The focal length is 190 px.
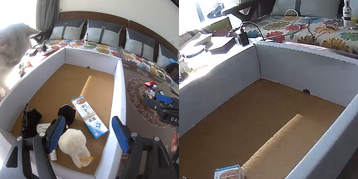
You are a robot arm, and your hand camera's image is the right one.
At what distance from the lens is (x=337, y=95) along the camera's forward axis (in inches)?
13.70

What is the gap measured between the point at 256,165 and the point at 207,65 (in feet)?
1.82

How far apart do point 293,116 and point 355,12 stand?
1.07 meters

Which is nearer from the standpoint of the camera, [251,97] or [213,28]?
[251,97]

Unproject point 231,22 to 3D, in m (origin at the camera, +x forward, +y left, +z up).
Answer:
(1.534, 0.312, 0.575)

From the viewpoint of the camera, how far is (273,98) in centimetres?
40.4

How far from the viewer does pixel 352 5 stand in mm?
1114

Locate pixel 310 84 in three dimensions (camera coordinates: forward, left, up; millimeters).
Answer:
(388, -84, 12)

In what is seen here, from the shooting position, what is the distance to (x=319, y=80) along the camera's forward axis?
0.37 meters

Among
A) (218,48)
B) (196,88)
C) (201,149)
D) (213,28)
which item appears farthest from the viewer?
(213,28)

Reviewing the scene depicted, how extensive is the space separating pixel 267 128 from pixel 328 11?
47.00 inches

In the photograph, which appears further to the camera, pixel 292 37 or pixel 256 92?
pixel 292 37

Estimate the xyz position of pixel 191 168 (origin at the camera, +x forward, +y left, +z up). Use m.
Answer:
(0.287, 0.134, -0.126)

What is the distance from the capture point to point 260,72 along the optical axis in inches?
19.08

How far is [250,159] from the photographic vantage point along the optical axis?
28.0cm

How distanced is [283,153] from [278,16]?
141.8 centimetres

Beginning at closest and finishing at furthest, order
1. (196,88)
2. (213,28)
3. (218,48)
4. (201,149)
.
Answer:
(201,149)
(196,88)
(218,48)
(213,28)

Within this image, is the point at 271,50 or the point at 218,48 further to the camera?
the point at 218,48

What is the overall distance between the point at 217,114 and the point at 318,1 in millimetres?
1195

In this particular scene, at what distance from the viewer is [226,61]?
410mm

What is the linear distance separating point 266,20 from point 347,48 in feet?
2.60

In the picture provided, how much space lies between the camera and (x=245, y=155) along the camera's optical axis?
0.29m

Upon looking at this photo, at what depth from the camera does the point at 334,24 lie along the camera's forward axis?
110.7 centimetres
